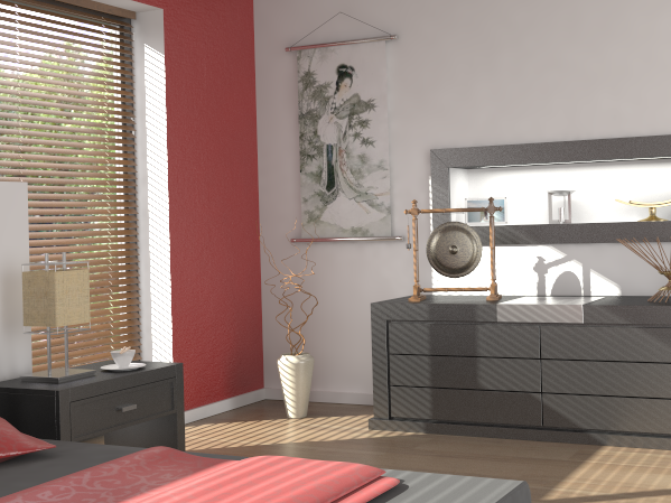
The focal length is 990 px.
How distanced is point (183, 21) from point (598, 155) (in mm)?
2238

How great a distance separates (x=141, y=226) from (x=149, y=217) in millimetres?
68

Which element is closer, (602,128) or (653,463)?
(653,463)

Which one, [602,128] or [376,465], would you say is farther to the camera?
[602,128]

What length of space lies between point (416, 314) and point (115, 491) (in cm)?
232

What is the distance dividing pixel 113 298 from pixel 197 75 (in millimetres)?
1248

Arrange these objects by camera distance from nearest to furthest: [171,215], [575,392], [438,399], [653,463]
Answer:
[653,463]
[575,392]
[438,399]
[171,215]

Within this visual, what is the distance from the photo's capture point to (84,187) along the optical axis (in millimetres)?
4855

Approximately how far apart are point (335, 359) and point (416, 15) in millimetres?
1932

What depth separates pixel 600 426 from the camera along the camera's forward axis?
14.0 feet

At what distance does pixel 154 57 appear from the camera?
5.10 m

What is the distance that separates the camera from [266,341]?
19.0 ft

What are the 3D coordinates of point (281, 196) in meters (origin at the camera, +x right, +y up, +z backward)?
(-0.30, 0.31, -5.70)

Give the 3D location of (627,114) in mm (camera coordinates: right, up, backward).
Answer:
(1416, 662, -4696)

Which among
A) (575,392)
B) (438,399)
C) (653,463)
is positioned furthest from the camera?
(438,399)

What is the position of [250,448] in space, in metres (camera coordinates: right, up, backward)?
(-0.38, -0.88, -4.53)

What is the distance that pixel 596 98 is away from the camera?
477cm

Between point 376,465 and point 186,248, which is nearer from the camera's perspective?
point 376,465

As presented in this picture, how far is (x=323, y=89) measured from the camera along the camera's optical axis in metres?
5.52

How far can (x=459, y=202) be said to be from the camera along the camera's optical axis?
5292mm

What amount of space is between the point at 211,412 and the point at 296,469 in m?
2.79

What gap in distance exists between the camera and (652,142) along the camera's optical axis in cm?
463

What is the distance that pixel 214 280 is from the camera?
541cm
